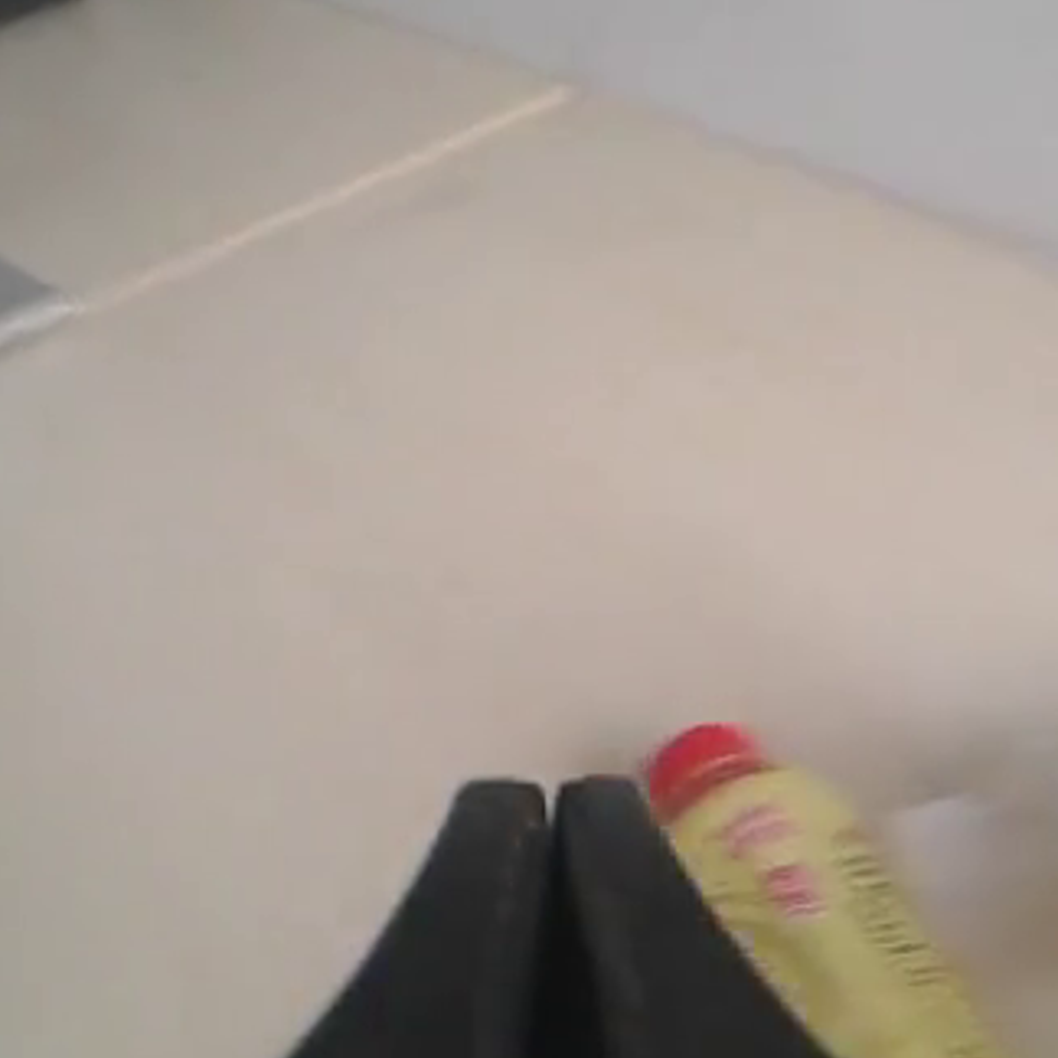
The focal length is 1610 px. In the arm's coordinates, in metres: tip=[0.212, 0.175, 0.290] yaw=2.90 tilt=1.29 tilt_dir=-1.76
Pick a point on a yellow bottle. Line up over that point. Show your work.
Yellow bottle: pixel (873, 987)
Where the gripper would land: below the picture
Gap right in the picture ≈ 0.042 m
Gap up in the picture ≈ 0.170 m
Picture right, in the arm's axes = (cos(yaw), sin(yaw)) = (cos(2.90), sin(2.90)) = (-0.971, 0.239)
Picture up, in the arm's axes = (-sin(yaw), cos(yaw)) = (-0.239, -0.971)
Move = gap right * picture right + gap up * picture up = 0.042 * (-0.971, 0.239) + 0.170 * (-0.239, -0.971) = (-0.081, -0.155) m
Goal = tip + move = (0.212, 0.175) + (-0.081, -0.155) = (0.131, 0.020) m
Length of the move = sqrt((-0.081)^2 + (-0.155)^2) = 0.175 m
Lined up to begin with (within 0.02 m)? 0.175 >= 0.02, so no
